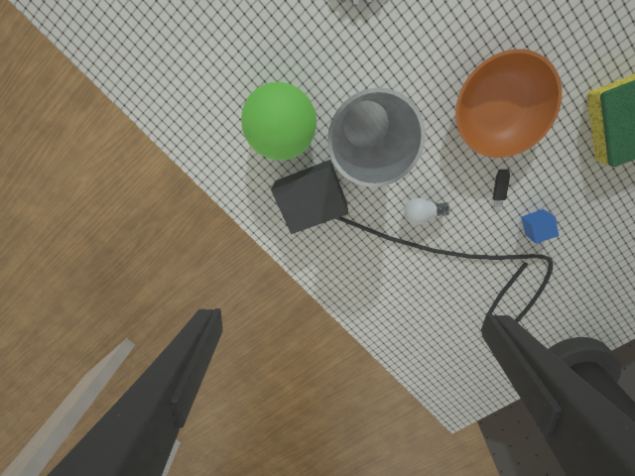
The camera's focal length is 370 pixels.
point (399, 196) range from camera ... 388 mm.
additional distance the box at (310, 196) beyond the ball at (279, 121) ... 56 mm.
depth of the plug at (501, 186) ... 373 mm.
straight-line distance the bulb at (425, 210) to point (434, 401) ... 283 mm.
